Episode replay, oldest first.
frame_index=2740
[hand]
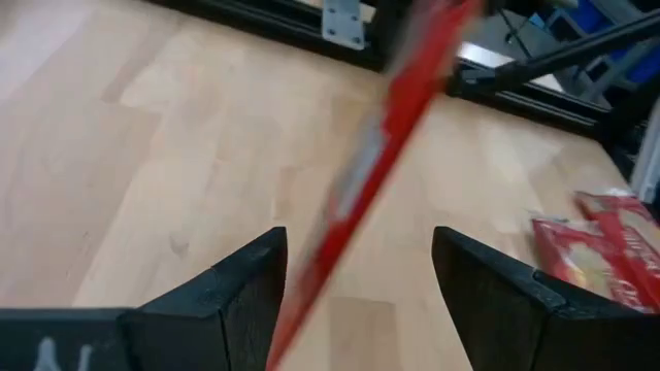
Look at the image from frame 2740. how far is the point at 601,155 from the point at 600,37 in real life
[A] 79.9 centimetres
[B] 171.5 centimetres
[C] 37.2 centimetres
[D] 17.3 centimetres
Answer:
D
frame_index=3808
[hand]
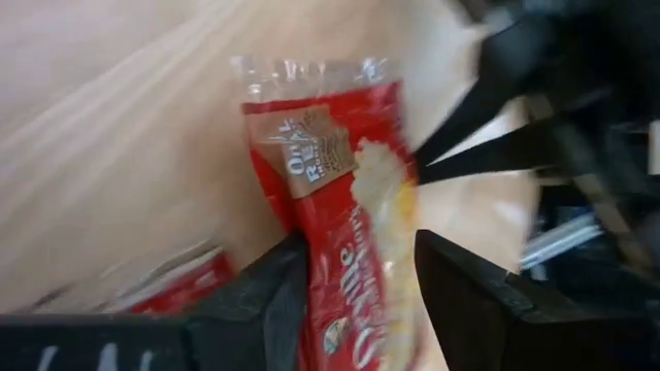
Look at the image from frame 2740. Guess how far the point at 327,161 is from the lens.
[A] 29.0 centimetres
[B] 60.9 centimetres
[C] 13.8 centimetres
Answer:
A
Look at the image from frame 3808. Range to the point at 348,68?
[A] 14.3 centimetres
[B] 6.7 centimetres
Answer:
A
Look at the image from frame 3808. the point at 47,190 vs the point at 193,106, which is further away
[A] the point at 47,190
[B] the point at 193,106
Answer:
B
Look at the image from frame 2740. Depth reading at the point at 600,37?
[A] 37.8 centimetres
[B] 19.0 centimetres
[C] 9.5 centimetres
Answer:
A
